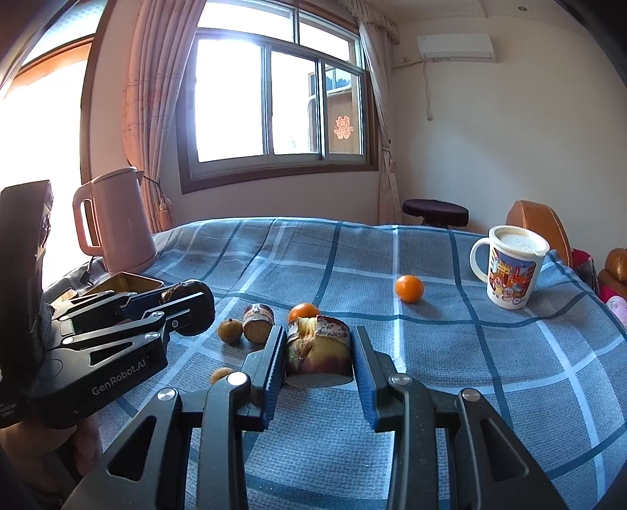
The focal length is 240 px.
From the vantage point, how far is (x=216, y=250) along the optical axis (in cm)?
43.7

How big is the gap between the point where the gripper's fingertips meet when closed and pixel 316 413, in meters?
0.080

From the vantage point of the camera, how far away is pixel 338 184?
187.3 centimetres

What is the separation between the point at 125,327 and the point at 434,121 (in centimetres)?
262.0

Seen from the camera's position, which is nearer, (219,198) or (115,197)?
(115,197)

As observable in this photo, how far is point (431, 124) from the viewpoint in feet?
6.131

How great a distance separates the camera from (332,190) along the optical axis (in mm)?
1855

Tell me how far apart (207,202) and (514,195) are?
244.3 cm

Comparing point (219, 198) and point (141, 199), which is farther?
point (219, 198)

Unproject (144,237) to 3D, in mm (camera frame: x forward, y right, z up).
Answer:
(427, -377, 72)

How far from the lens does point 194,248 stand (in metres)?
0.454

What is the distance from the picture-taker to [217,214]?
1.244m

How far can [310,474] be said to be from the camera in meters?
0.113

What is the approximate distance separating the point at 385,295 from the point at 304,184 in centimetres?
147.4

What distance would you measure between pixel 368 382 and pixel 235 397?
46mm

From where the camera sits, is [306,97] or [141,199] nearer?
[141,199]

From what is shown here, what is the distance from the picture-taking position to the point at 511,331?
21.5 cm

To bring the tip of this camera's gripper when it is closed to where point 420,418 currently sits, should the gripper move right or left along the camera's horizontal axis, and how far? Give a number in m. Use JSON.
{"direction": "right", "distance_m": 0.029}

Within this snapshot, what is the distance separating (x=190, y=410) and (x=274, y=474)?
100mm

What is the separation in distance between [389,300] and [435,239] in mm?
156

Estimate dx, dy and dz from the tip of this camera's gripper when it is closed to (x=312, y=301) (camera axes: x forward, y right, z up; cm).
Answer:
(17.9, -0.6, -0.4)

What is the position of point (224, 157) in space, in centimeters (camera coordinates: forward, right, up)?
(125.4, -55.0, 67.5)

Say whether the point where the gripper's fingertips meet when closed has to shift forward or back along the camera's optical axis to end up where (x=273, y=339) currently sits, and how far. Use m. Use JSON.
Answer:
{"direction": "back", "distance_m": 0.026}

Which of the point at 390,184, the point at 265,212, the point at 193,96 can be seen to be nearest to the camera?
the point at 193,96

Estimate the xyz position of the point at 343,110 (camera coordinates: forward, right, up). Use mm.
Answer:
(1826, 252, 1445)

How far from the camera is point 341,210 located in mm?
1989

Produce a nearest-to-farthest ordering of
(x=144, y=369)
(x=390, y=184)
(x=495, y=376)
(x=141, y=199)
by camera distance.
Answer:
1. (x=144, y=369)
2. (x=495, y=376)
3. (x=141, y=199)
4. (x=390, y=184)
